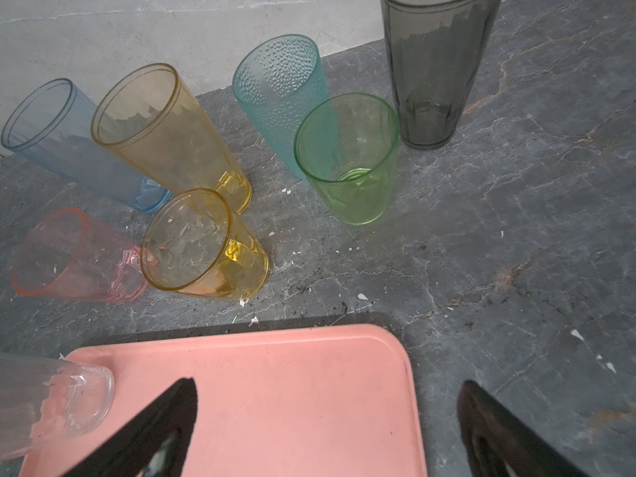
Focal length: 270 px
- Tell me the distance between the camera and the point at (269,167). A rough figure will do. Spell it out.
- thirty-four centimetres
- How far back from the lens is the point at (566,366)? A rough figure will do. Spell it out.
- nineteen centimetres
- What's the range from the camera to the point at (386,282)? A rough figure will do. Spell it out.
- twenty-five centimetres
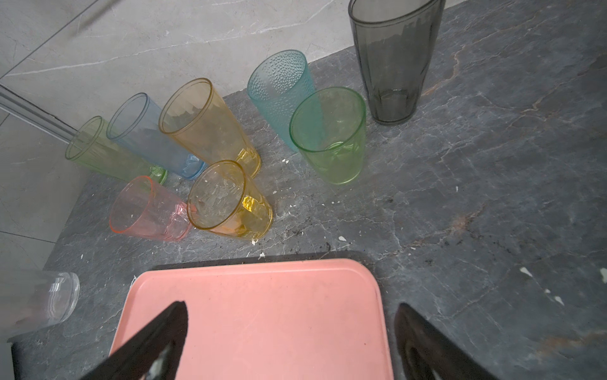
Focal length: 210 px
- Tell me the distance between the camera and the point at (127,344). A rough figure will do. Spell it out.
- seven centimetres
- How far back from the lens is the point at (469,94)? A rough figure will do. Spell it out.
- twenty-seven centimetres
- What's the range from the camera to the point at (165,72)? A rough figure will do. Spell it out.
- forty-eight centimetres
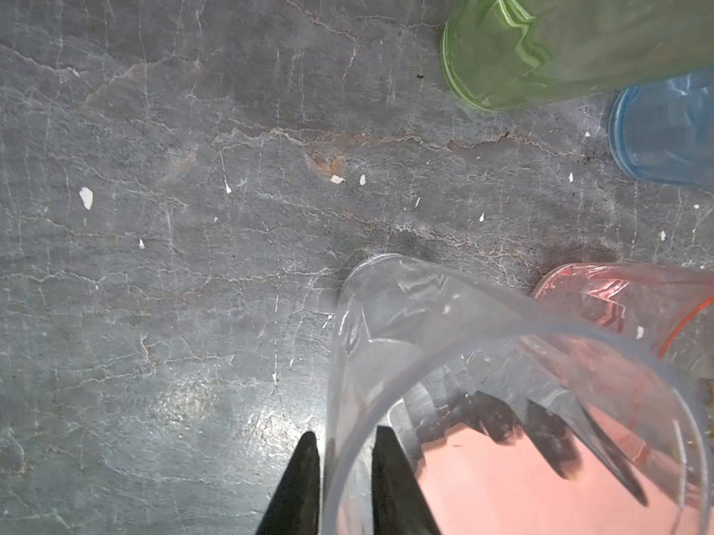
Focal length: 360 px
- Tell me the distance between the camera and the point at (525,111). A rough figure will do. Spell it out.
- twenty centimetres
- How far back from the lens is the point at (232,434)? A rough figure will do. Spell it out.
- twenty-one centimetres
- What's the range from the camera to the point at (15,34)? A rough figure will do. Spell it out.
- sixteen centimetres
